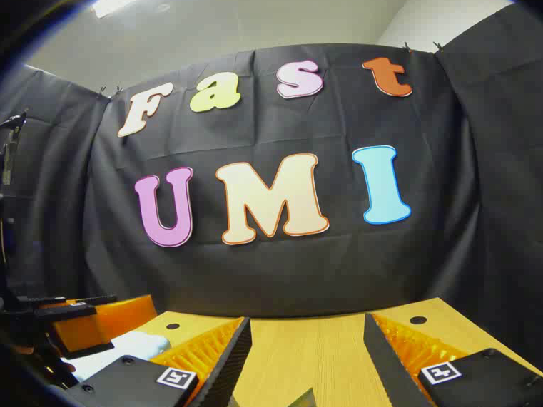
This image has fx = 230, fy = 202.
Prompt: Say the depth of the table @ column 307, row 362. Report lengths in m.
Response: 0.446 m

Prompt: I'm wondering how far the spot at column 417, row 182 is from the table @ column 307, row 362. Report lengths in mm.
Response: 725 mm

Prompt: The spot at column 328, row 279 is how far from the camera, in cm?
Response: 70.3 cm

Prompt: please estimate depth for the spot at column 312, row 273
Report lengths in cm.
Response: 71.3 cm

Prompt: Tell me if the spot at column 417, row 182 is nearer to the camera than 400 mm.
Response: nope

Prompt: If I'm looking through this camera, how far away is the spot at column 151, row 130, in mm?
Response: 893 mm

